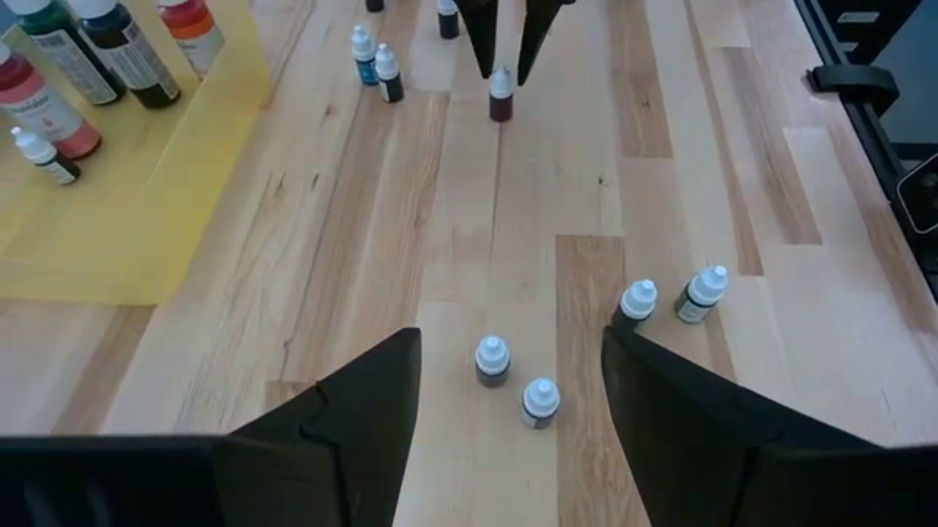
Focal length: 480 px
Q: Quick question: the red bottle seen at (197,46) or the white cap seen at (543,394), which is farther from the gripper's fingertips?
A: The red bottle.
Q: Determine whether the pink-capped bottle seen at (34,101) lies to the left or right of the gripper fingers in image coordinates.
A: Left.
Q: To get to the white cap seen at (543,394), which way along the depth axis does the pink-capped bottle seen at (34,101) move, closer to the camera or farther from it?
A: Closer.
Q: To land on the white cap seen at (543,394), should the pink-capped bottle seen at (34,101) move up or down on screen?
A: Down.
